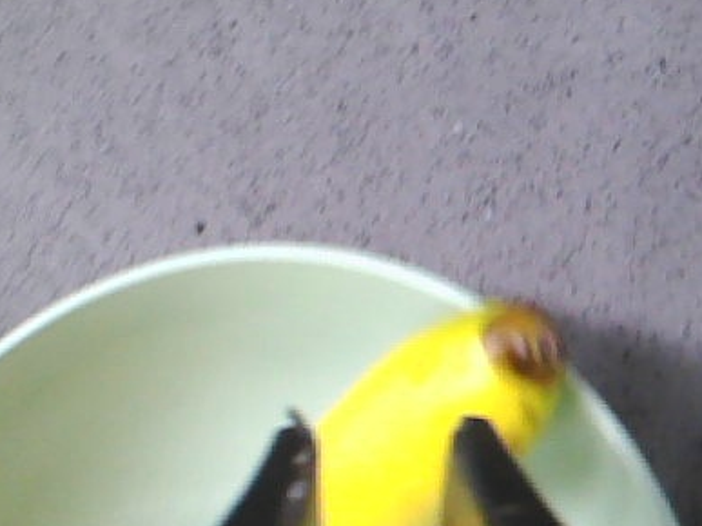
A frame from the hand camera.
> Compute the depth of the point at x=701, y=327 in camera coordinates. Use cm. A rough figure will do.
Estimated at 28 centimeters.
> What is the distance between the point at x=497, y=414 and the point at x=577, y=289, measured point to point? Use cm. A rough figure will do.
They're about 13 centimeters apart.
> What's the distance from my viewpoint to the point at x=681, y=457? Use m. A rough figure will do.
0.27 meters from the camera.
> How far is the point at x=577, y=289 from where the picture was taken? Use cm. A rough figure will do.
Its depth is about 30 centimeters.
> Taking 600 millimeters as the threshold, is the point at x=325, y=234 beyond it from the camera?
nope
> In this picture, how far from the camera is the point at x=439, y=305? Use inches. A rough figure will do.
I'd say 8 inches.
